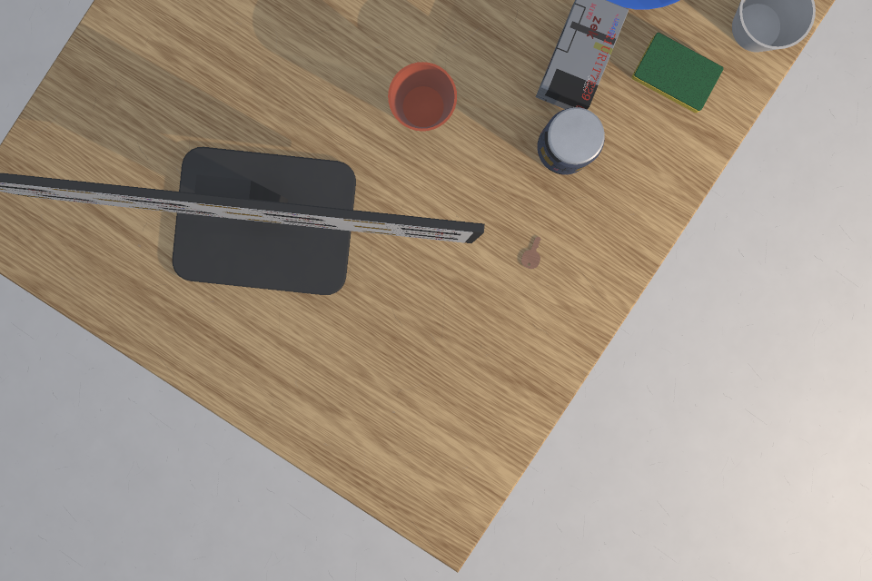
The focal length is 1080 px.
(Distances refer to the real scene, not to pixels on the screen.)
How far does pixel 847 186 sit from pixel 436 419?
1175mm

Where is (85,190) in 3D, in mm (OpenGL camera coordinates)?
(-303, 87, -934)

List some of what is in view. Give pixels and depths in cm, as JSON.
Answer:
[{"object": "monitor", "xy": [255, 241], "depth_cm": 135.5}, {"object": "cup", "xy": [772, 24], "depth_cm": 135.6}]

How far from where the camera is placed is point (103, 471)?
7.023 feet

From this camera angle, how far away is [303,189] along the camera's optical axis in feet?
4.44

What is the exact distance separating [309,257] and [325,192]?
0.08 meters

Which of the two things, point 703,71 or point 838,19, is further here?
point 838,19

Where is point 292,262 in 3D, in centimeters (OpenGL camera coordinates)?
(-18.1, 3.5, -135.5)

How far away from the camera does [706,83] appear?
133.7 centimetres

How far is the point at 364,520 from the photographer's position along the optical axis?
214.2 cm

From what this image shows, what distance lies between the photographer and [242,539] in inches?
84.36

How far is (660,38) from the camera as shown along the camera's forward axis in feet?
4.38

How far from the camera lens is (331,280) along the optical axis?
4.446ft

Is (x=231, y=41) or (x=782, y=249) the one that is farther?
(x=782, y=249)

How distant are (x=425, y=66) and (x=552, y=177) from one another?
0.711 ft

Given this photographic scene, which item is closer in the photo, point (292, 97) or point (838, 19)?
point (292, 97)

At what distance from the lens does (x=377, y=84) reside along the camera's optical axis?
1.36m

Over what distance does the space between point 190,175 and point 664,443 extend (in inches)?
46.58
